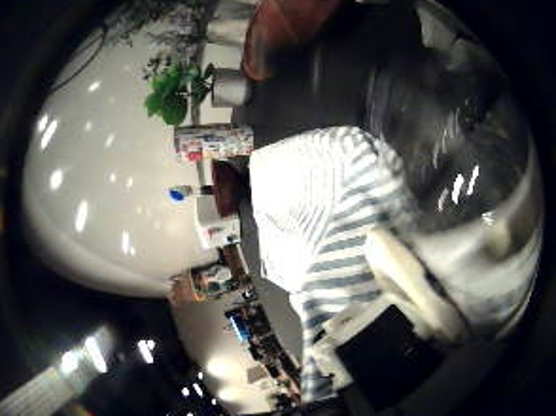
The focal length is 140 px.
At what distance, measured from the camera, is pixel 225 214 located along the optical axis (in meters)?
0.40

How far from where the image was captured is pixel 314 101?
141mm

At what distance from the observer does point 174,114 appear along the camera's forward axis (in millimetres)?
230

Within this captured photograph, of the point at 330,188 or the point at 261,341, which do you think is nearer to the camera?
the point at 330,188

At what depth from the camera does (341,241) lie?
0.09 m

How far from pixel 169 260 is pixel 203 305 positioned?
4.50m

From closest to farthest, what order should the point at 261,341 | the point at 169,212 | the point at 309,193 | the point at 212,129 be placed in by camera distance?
the point at 309,193 < the point at 212,129 < the point at 169,212 < the point at 261,341

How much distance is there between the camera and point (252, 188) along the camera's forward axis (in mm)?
335

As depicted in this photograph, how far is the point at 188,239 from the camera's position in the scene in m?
1.25

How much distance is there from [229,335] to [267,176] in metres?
6.18

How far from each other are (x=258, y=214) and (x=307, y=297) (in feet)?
0.88

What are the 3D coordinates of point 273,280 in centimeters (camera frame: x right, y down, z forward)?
(-1.2, 18.0, 33.0)

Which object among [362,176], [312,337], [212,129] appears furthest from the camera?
[212,129]

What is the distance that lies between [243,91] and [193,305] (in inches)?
255.89

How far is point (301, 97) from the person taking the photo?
0.16 metres

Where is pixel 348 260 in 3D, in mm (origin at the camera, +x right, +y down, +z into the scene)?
(45, 33, 82)

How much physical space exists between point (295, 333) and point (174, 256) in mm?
1696

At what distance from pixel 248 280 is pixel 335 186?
1522 mm

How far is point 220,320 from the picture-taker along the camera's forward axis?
4.17 metres

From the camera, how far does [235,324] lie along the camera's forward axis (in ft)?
12.64

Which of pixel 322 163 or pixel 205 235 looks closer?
pixel 322 163

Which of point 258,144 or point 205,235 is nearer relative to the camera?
point 258,144

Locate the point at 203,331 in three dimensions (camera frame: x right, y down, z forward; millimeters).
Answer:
(-2796, 4540, 3763)
